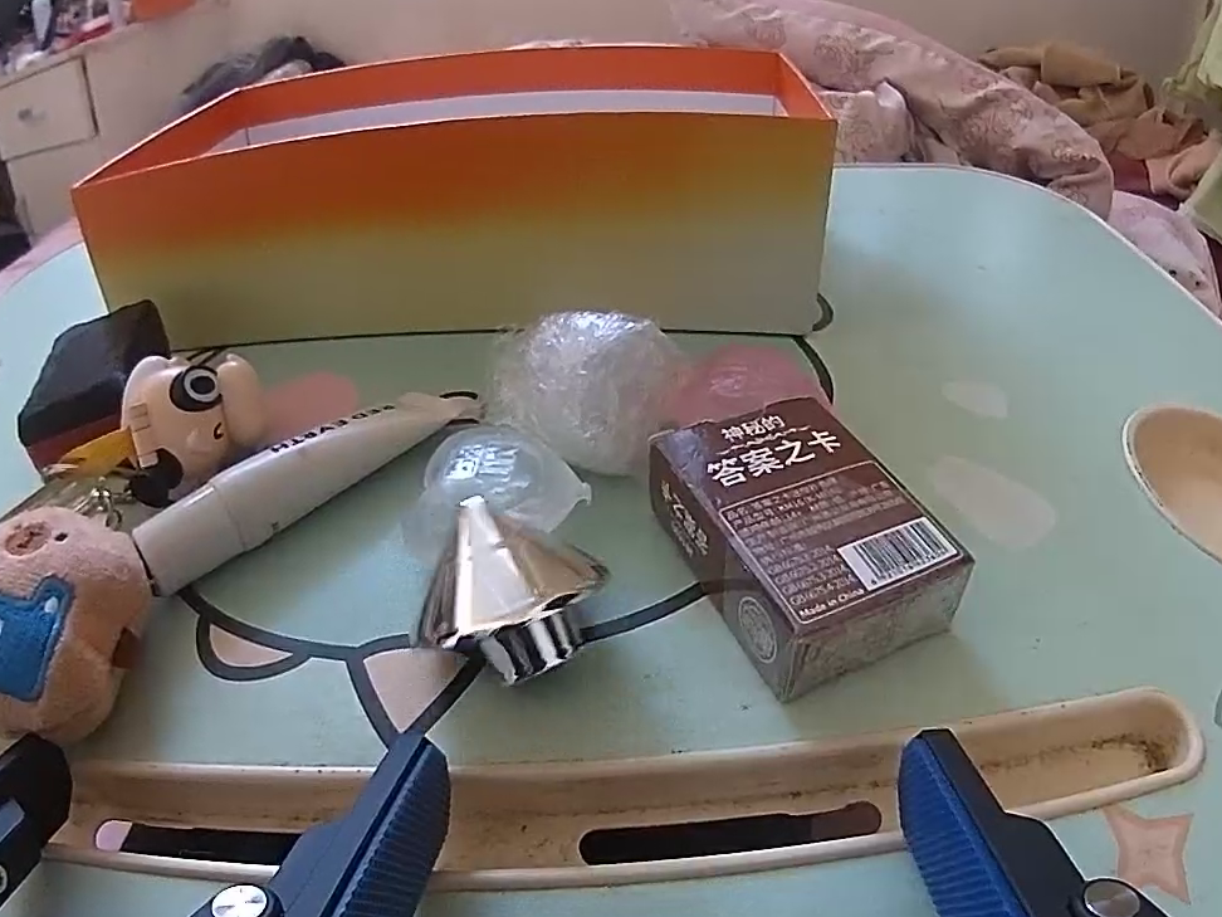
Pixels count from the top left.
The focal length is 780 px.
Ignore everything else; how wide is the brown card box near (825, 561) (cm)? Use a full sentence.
The real-world width of the brown card box near (825, 561) is close to 4.2 cm.
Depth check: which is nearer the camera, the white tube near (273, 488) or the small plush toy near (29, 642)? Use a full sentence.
Checking the white tube near (273, 488) against the small plush toy near (29, 642), the one with less depth is the small plush toy.
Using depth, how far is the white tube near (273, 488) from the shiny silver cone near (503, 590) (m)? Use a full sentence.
The Euclidean distance from the white tube near (273, 488) to the shiny silver cone near (503, 590) measures 0.068 m.
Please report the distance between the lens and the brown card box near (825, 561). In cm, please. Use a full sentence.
The brown card box near (825, 561) has a depth from the camera of 13.3 cm.
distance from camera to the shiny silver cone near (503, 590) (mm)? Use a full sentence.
The camera sees the shiny silver cone near (503, 590) at a depth of 127 mm.
